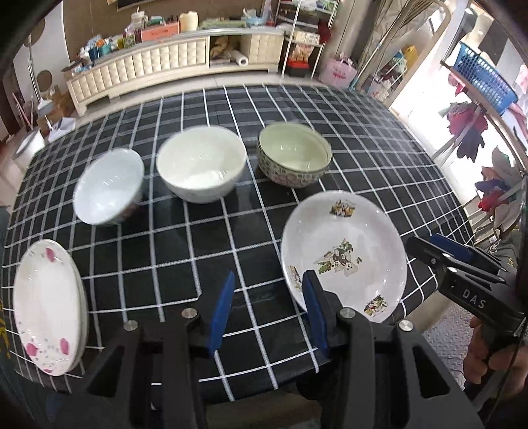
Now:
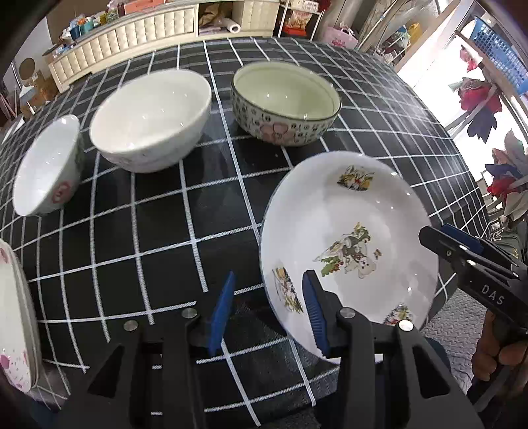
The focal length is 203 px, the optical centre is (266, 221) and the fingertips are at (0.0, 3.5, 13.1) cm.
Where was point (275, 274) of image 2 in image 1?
[289, 269]
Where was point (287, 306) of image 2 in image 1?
[297, 288]
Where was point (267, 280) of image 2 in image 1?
[286, 274]
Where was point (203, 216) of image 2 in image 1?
[239, 234]
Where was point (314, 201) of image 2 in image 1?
[313, 224]
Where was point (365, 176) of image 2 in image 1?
[349, 207]
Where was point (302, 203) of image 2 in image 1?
[306, 226]
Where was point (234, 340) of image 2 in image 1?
[259, 317]
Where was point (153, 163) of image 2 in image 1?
[209, 197]
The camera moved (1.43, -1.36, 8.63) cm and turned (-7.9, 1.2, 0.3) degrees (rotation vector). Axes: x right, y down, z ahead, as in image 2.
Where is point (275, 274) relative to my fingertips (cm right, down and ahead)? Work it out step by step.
Same point in image 1: (289, 269)
Lens distortion: small
Corrected for the turn = (289, 269) rotated by (7.9, -1.2, -0.3) degrees = (284, 240)
Parallax in y = 240 - 274 = -34 px
Pixels from centre = 240 - 221 = 19 px
Depth = (focal length * move down - pixels from centre * move ahead) / parallax = (203 * (-1.36) - 19 * 8.63) / (-34) = (-276.08 - 163.97) / (-34) = -440.05 / (-34) = 12.9 cm
Right of the camera ~ 0.5 cm
Down from the camera ~ 3.5 cm
Offset = (right, down, depth) - fingertips = (0.5, 3.5, 12.9) - (0.0, 3.5, 13.1) = (0.5, 0.0, -0.2) cm
If I closed now, would that point be between the fingertips? yes
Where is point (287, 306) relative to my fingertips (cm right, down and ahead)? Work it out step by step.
Same point in image 1: (297, 288)
Lens distortion: small
Corrected for the turn = (297, 288) rotated by (7.9, -1.2, -0.3) degrees = (292, 258)
Parallax in y = 258 - 306 = -48 px
Pixels from centre = 258 - 221 = 37 px
Depth = (focal length * move down - pixels from centre * move ahead) / parallax = (203 * (-1.36) - 37 * 8.63) / (-48) = (-276.08 - 319.31) / (-48) = -595.39 / (-48) = 12.4 cm
Right of the camera ~ 1.3 cm
Down from the camera ~ 5.5 cm
Offset = (right, down, depth) - fingertips = (1.3, 5.5, 12.4) - (0.0, 3.5, 13.1) = (1.3, 2.0, -0.7) cm
If I closed now, would that point be between the fingertips? no
